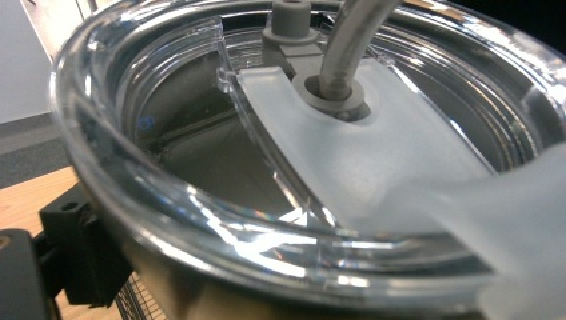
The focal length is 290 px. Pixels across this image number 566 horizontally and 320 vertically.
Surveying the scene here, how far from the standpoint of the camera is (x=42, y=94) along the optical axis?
4.676 ft

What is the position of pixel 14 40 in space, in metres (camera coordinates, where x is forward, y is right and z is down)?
(1.250, -1.166, -0.519)

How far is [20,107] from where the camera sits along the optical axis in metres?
1.398

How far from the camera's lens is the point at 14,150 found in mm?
1355

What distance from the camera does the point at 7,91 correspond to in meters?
1.333

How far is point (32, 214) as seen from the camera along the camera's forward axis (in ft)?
1.152

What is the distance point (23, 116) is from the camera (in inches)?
56.11

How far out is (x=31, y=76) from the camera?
1359mm

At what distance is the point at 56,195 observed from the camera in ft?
1.233

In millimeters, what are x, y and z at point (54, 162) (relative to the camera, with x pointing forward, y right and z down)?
(1312, -1046, 8)

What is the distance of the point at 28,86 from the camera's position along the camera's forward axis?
1.373 metres
